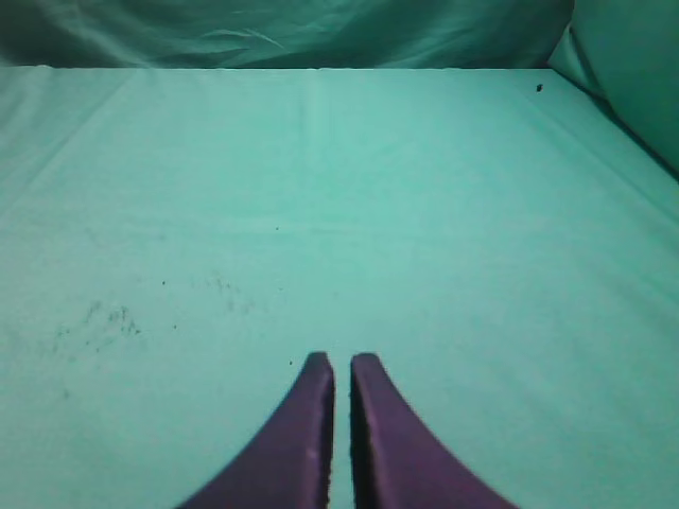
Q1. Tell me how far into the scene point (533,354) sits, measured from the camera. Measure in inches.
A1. 11.5 in.

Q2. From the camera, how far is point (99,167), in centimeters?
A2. 47.5 cm.

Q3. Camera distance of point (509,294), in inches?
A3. 13.0 in.

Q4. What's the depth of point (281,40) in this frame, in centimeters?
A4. 67.2 cm.

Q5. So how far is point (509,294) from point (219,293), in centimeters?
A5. 18.7 cm.

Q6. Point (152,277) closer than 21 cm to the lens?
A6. No.

